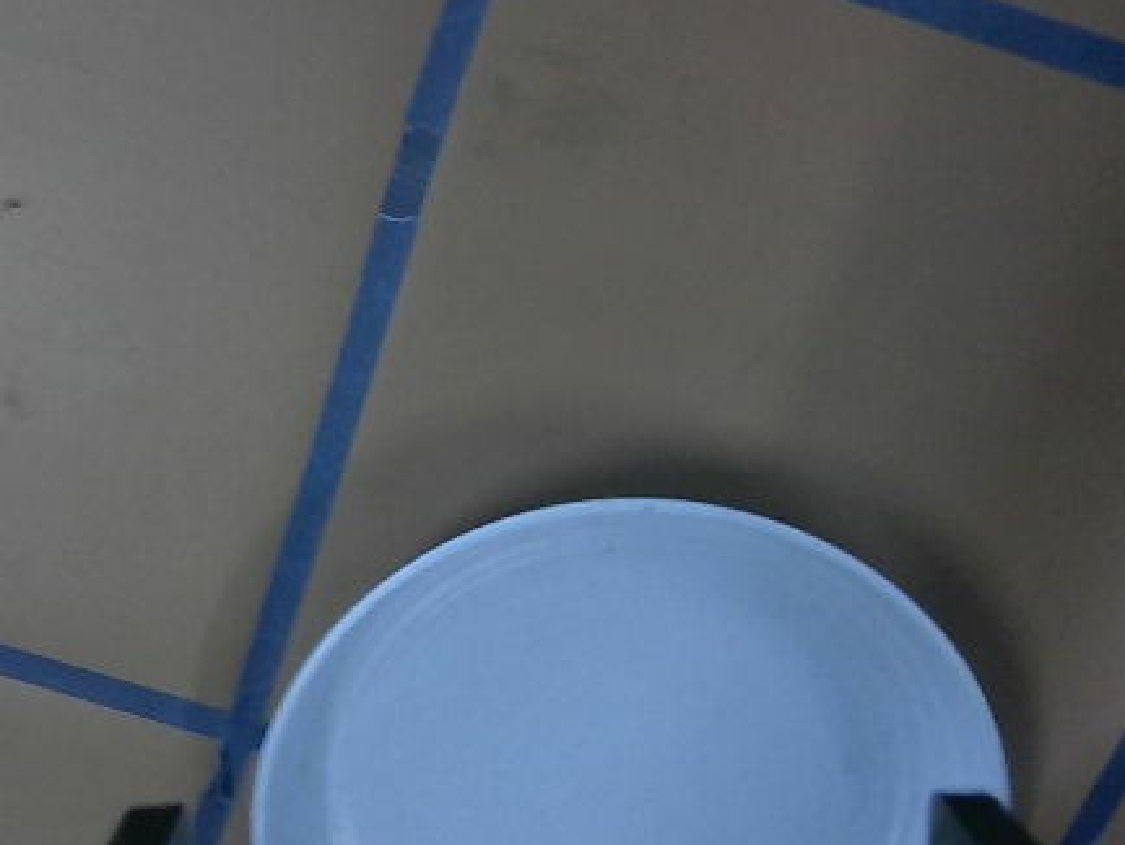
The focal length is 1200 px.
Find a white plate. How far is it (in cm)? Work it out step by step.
Position in the image: (617, 760)
Endpoints: (263, 756), (1001, 756)
Apparent size = 1001 - 263 = 738 px
Real size ≈ 19.7 cm
Depth = focal length × real size / apparent size = 1200 × 19.7 / 738 = 32.0 cm
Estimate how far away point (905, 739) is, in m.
0.327
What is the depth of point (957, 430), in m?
0.305
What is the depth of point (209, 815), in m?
0.350
